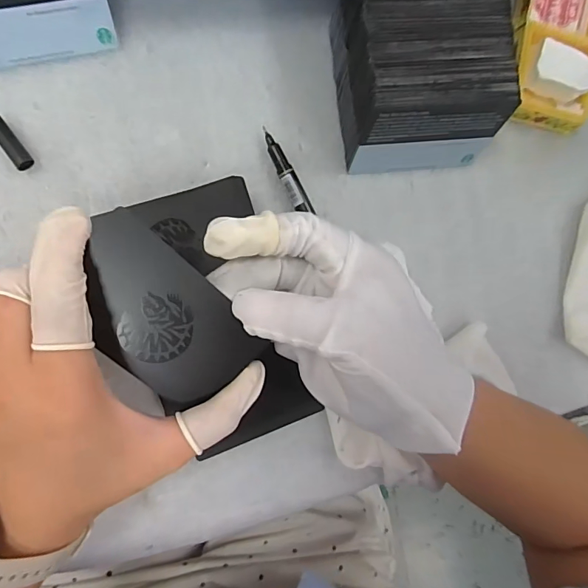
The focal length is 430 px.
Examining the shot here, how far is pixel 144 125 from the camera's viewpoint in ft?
0.838

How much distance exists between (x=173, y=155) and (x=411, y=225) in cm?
15.9

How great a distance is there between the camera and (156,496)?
0.251 meters

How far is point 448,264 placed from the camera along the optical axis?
0.988 ft

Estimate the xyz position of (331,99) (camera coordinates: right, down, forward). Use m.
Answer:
(0.022, -0.120, 0.279)

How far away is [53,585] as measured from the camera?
1.179ft

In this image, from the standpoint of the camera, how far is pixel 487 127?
10.50 inches

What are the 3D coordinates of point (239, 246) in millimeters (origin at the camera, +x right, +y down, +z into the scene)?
(-24, -20, 184)

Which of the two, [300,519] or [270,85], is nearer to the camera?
[270,85]

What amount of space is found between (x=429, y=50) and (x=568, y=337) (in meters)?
0.207

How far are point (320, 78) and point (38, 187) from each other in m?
0.181

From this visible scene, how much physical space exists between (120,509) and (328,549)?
0.244 metres

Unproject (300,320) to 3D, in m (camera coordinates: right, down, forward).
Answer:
(0.002, 0.011, 0.177)

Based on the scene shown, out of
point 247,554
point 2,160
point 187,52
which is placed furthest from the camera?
point 247,554

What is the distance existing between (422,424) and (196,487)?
148mm

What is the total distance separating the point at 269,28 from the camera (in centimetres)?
27.3

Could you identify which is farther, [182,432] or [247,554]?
[247,554]

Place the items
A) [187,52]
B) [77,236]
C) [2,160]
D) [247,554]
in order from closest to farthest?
[77,236]
[2,160]
[187,52]
[247,554]

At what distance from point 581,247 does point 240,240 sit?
251 millimetres

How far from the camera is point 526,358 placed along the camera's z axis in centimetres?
30.8

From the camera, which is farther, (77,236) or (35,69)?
(35,69)

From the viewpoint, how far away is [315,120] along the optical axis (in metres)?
0.279

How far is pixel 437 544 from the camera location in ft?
3.761
